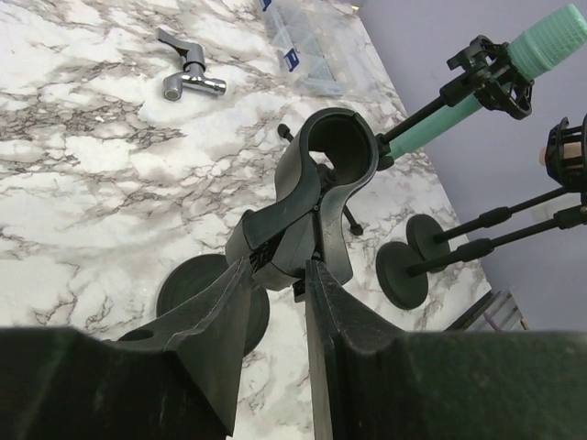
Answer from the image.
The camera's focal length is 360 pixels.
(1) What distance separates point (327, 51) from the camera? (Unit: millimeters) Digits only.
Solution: 692
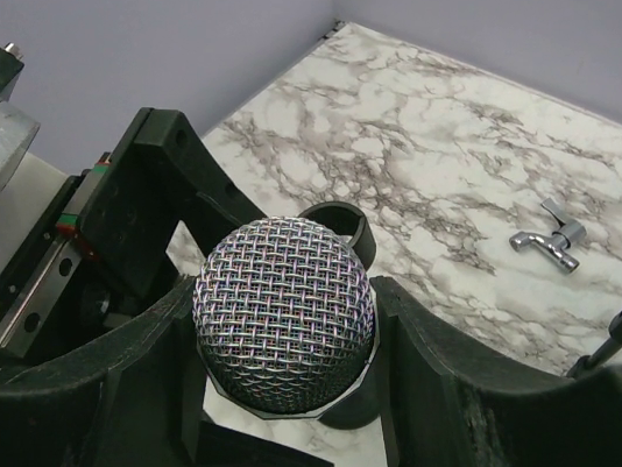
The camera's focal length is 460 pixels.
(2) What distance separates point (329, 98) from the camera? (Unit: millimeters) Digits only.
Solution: 838
